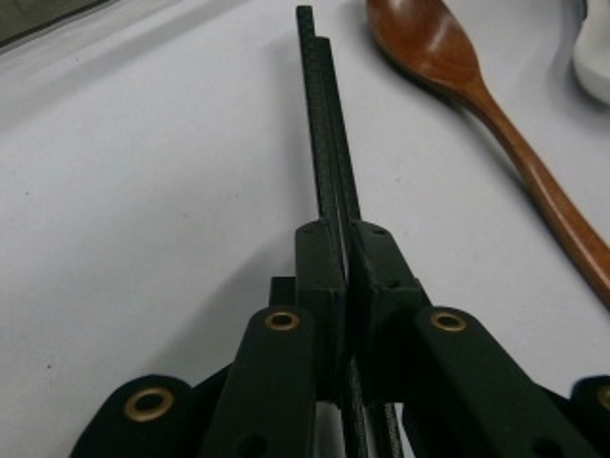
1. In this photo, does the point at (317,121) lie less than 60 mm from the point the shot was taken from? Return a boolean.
False
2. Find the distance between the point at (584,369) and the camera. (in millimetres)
125 mm.
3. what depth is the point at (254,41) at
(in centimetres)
16.7 cm.
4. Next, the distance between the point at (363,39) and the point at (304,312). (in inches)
5.8 in.
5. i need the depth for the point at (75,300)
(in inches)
4.2 in.
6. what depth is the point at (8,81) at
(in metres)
0.135 m.
